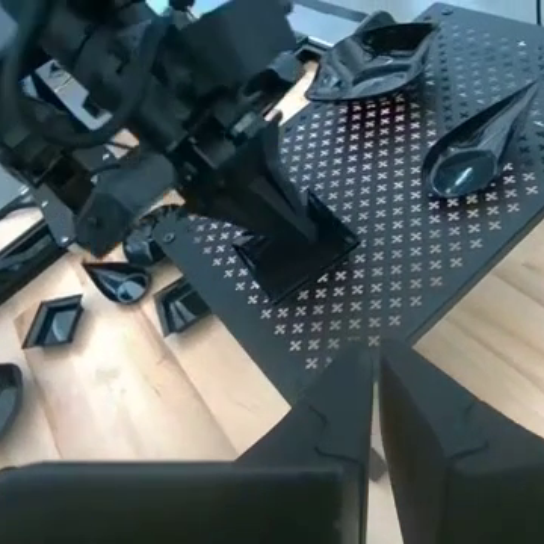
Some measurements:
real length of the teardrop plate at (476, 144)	9.1 cm
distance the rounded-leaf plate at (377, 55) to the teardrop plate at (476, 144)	12.0 cm
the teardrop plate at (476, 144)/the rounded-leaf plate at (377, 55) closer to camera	The teardrop plate
